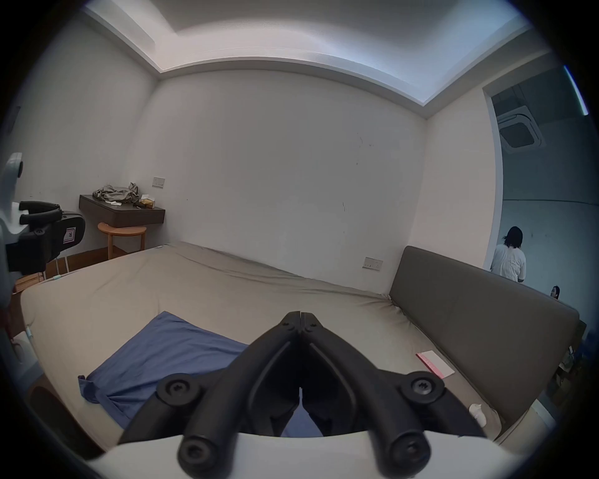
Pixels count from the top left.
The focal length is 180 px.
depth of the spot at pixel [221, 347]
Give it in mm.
I'd say 497 mm.
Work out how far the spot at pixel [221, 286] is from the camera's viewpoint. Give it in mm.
925 mm, roughly.
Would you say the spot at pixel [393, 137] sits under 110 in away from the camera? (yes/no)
Yes.
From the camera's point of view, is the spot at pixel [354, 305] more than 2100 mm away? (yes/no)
No.
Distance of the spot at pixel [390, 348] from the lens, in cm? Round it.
70 cm from the camera.
